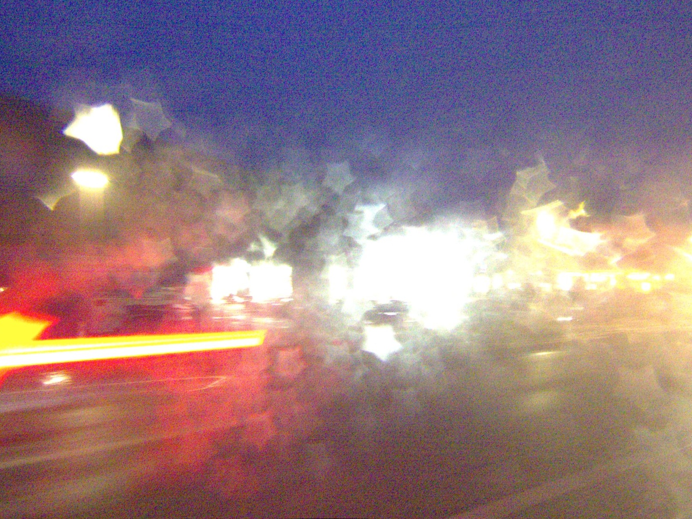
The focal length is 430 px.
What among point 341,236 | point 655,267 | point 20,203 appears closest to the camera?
point 20,203

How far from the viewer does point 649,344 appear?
8251 mm

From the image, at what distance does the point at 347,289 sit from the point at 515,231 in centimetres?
2465

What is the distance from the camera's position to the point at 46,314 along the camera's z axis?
8.98 feet

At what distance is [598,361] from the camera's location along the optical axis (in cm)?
661

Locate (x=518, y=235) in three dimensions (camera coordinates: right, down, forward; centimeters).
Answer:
(1786, -241, 4488)

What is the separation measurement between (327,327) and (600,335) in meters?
6.38

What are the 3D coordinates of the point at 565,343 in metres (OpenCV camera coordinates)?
(4.14, 1.51, 8.16)

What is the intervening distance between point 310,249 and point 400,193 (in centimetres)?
4640

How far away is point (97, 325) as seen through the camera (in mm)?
2430

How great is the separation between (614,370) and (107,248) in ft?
21.7

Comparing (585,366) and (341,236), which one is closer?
(585,366)

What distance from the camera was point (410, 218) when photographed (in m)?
8.45

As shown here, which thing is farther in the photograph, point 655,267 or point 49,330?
point 655,267

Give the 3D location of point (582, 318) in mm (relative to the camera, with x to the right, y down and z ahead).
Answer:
(5872, 1427, 10806)

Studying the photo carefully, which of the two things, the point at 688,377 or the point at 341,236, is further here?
the point at 341,236

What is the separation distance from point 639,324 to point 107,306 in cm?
1162

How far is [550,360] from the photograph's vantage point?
666 centimetres

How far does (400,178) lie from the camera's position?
8726 millimetres

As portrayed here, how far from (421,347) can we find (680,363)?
153 inches

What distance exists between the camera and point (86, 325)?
7.97ft

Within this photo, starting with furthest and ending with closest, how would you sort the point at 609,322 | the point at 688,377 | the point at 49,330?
1. the point at 609,322
2. the point at 688,377
3. the point at 49,330

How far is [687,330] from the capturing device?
10144mm
